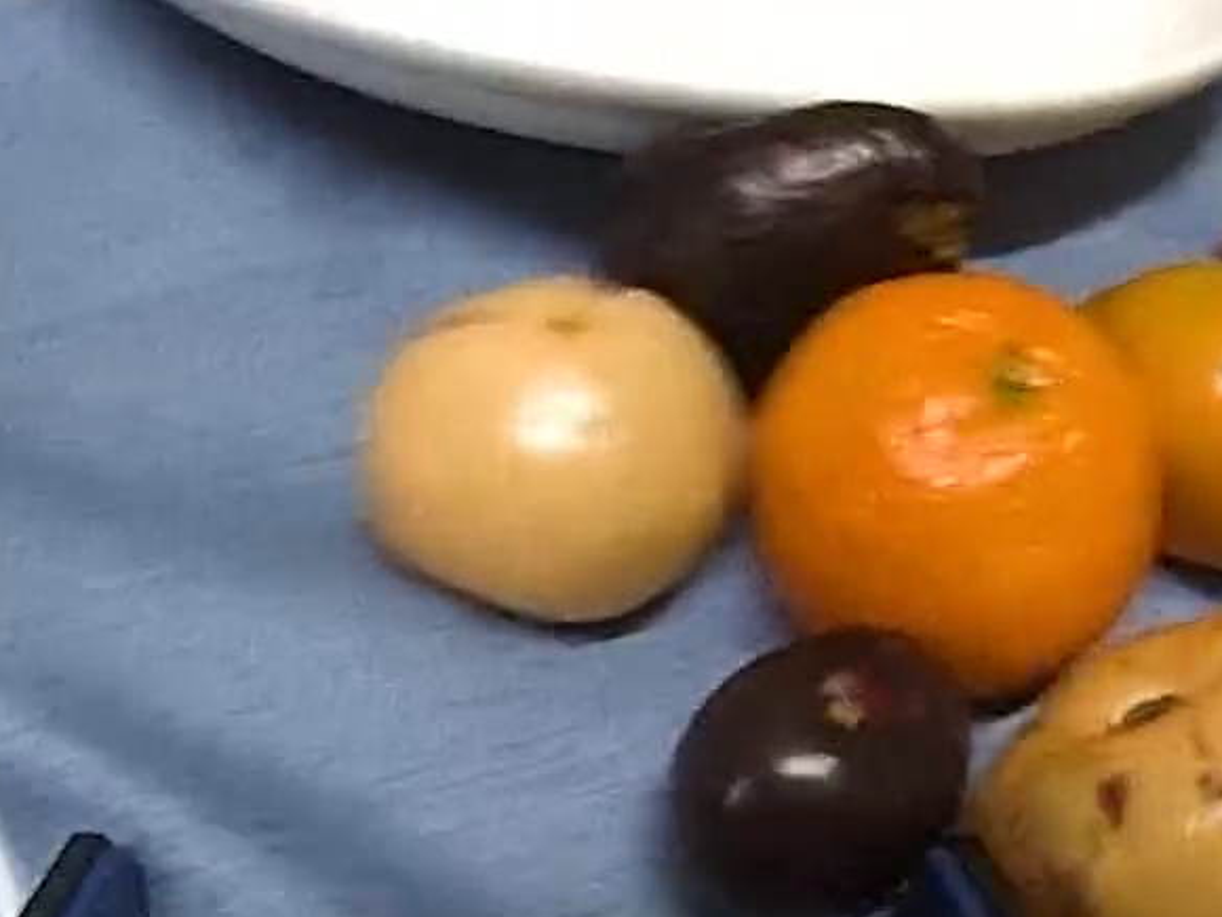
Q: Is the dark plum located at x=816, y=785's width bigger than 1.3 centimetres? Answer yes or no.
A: yes
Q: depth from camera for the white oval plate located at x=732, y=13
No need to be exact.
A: 21 centimetres
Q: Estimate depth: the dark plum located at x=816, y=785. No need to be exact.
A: 11 centimetres
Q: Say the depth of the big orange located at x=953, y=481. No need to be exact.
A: 12 centimetres
